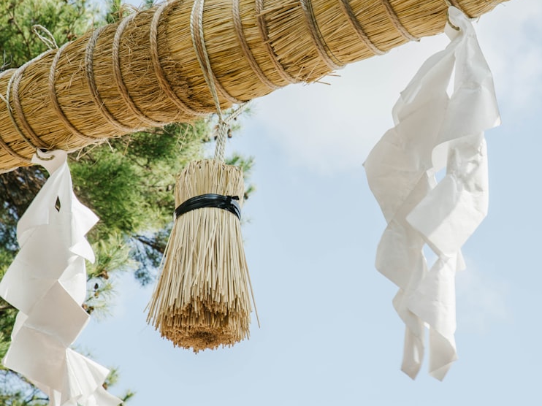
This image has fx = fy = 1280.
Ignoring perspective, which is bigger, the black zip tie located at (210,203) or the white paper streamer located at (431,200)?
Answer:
the white paper streamer
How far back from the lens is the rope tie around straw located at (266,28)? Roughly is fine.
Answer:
roughly 2.1 m
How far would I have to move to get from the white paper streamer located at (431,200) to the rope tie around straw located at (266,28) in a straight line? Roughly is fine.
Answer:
roughly 0.5 m
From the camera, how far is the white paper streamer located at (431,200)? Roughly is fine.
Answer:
roughly 1.8 m
